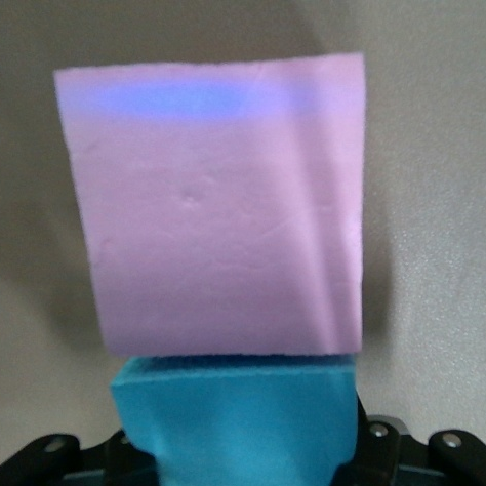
Question: How far is it from the blue block at (227, 422) over to the pink block at (217, 173), in cm? Answer in JSON.
Answer: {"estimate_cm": 5.7}

Question: How broad is the pink block at (217, 173), in cm? Answer in JSON.
Answer: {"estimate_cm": 5.8}

